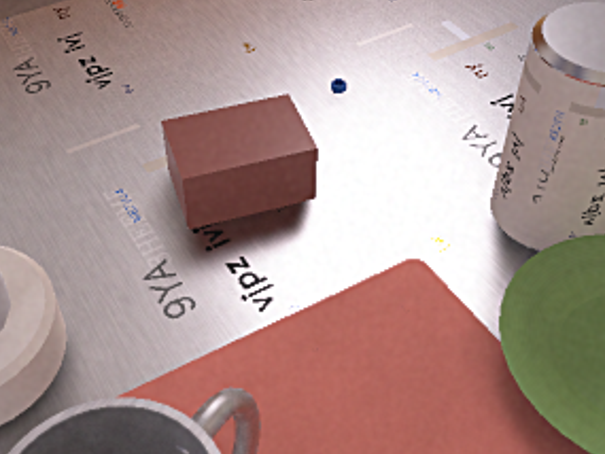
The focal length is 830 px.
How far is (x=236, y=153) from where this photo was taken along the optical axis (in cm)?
45.5

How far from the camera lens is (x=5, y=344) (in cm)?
37.3

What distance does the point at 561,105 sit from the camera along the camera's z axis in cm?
38.9

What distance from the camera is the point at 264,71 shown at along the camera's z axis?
572 mm

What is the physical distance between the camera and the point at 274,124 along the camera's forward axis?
47.3 centimetres

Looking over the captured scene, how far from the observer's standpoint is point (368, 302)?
0.43 meters
